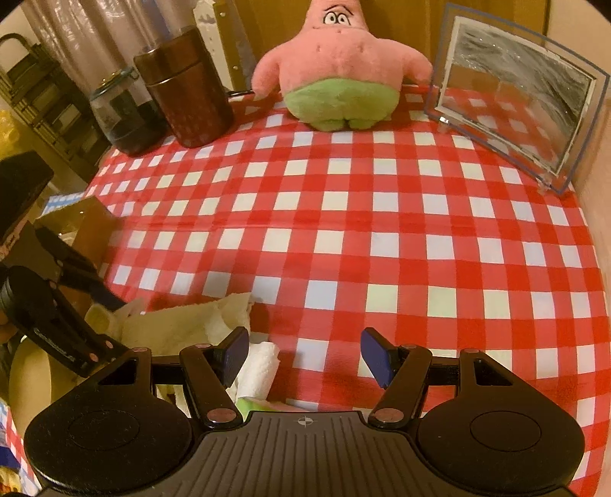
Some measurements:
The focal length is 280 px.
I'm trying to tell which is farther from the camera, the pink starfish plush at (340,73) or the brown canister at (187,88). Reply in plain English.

The brown canister, by depth.

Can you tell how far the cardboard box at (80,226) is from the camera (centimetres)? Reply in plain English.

Depth: 30.5 cm.

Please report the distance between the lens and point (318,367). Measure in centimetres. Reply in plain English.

Maybe 22.7 cm.

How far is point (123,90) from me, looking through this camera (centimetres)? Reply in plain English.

35.6 cm.

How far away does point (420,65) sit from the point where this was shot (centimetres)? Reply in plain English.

That's 28.2 cm.

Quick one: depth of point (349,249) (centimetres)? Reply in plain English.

It's roughly 27.2 cm from the lens.

